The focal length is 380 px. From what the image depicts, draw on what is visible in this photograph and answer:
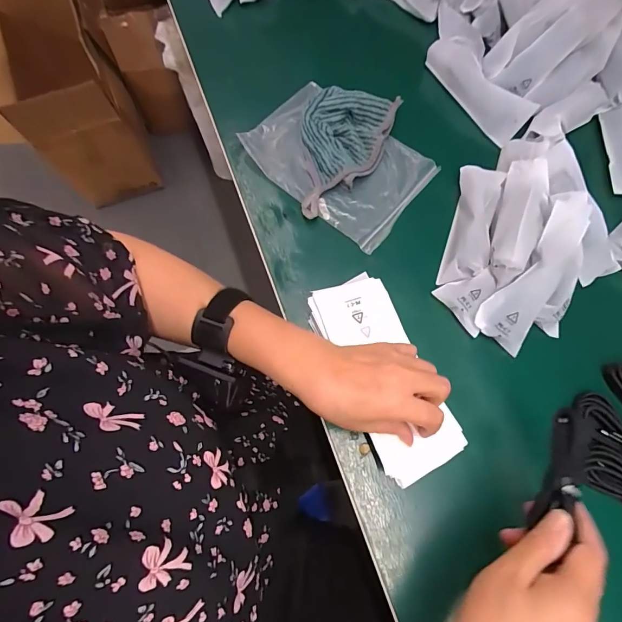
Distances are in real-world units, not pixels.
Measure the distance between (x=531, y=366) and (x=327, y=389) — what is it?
235mm

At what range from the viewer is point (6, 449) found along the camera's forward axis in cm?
17.3

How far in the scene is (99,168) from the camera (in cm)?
121.4

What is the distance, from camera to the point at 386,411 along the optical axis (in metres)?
0.283

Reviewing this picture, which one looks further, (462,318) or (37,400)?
(462,318)

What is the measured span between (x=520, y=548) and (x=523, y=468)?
14.4 centimetres

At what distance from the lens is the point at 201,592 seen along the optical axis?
0.206m

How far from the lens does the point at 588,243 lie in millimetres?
383

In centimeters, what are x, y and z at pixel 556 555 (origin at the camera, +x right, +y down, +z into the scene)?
(16.7, 16.5, 23.6)

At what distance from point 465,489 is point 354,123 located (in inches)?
17.37

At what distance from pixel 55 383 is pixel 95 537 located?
0.079m

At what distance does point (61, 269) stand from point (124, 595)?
18.8 cm

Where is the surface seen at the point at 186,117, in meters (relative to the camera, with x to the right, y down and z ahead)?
(-0.396, -0.630, 1.311)

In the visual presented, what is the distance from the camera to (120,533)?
0.185m

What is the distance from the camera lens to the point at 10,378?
0.191 m

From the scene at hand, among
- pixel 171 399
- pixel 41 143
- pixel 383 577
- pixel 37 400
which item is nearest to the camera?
pixel 37 400

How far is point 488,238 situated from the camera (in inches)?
15.40

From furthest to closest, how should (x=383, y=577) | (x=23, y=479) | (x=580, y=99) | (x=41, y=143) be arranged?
(x=41, y=143) → (x=580, y=99) → (x=383, y=577) → (x=23, y=479)

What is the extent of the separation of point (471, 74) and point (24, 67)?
1488 mm

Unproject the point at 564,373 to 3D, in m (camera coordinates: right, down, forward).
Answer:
(0.271, 0.067, 0.376)

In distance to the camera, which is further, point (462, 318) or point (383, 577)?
point (462, 318)

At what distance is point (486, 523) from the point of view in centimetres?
35.6

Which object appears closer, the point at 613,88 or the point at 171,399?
the point at 171,399
